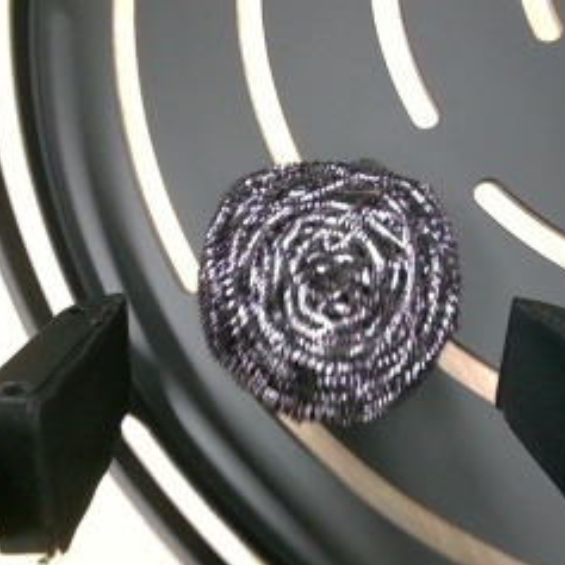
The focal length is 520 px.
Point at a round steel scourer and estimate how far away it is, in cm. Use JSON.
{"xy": [330, 280], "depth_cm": 10.6}
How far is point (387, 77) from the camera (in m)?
0.15
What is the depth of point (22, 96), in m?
0.17
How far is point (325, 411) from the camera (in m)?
0.11
